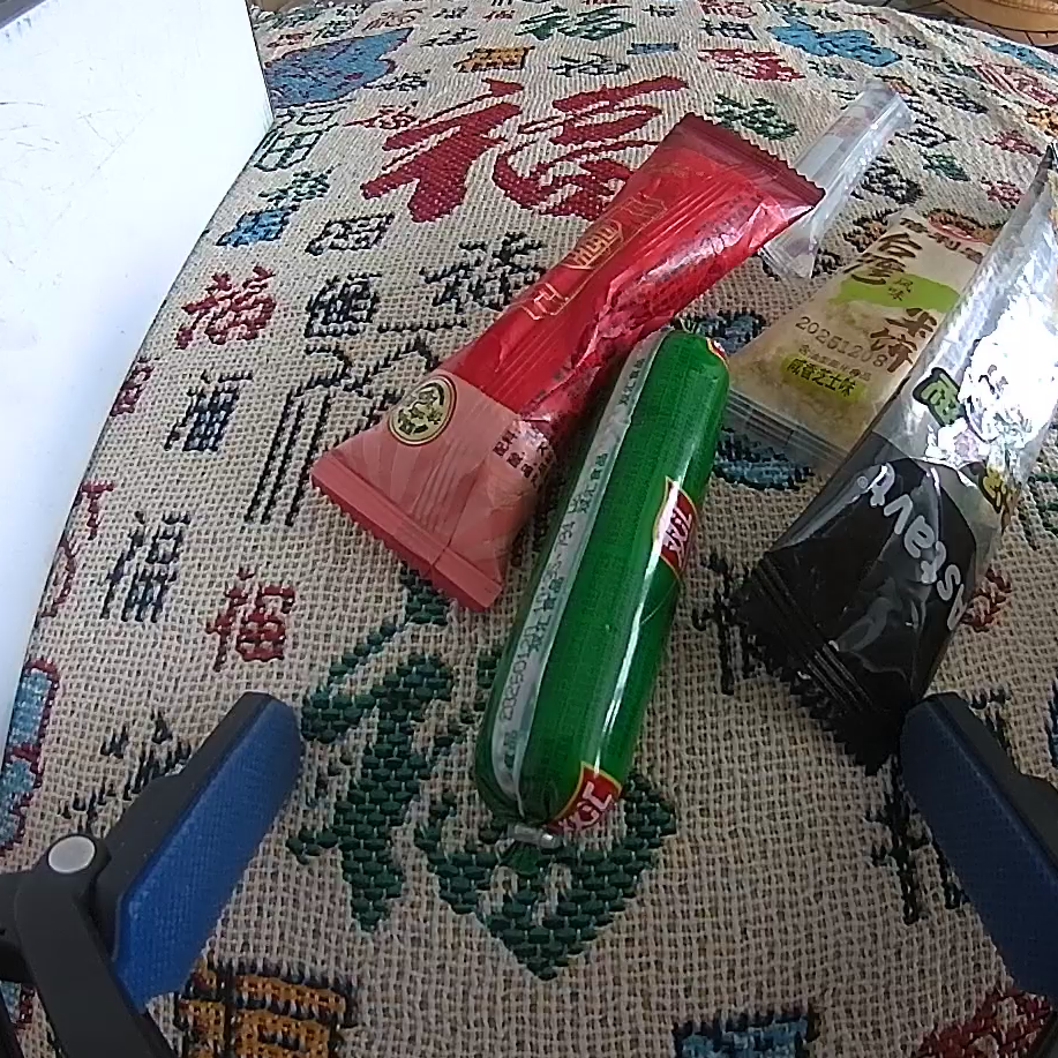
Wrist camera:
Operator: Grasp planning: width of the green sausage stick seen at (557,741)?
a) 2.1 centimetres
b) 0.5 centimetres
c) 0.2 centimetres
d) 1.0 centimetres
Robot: a) 2.1 centimetres
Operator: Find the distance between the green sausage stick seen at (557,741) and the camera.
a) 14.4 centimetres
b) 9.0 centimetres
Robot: b) 9.0 centimetres
